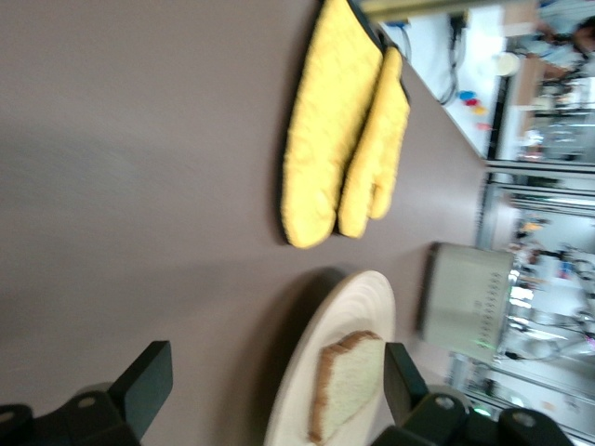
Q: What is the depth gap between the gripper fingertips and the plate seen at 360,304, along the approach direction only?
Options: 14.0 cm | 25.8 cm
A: 25.8 cm
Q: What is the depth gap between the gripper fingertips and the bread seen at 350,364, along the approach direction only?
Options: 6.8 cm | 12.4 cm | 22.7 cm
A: 22.7 cm
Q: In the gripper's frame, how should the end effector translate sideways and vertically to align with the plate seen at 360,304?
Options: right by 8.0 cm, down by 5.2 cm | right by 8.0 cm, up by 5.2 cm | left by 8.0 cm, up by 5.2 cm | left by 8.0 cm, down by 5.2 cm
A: right by 8.0 cm, down by 5.2 cm
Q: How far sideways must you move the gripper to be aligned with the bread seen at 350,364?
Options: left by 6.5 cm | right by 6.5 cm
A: right by 6.5 cm
